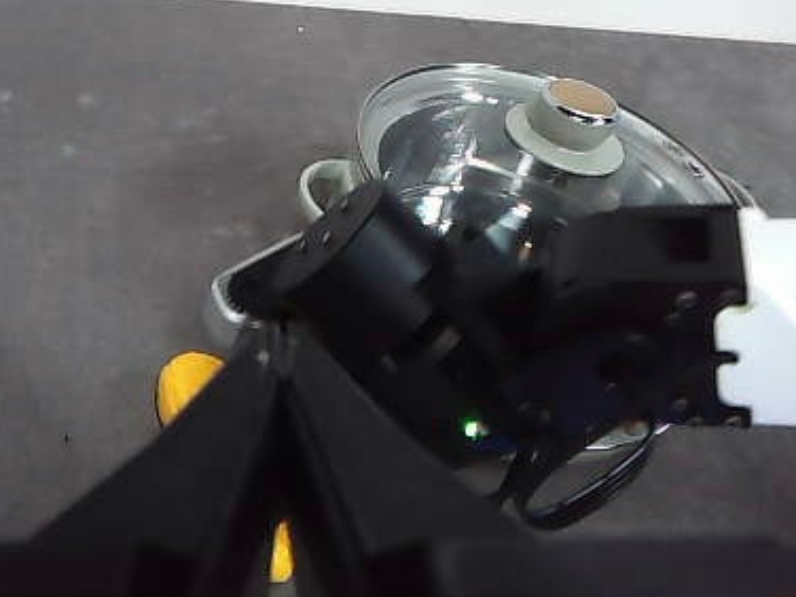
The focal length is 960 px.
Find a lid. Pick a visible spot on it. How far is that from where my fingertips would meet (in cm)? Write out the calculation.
Where the fingertips would meet: pixel (277, 358), depth ≈ 13.3 cm
Lid: pixel (496, 161), depth ≈ 64.8 cm
Forward = object depth - fingertip depth = 64.8 - 13.3 = 51.5 cm
Right of the fingertips ≈ 14.7 cm
Down from the fingertips ≈ -2.8 cm
Distance = √(forward² + right² + down²) = √(51.5² + 14.7² + (-2.8)²) = 53.6 cm
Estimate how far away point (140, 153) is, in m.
0.74
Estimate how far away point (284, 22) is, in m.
0.95
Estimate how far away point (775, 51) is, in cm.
113.2
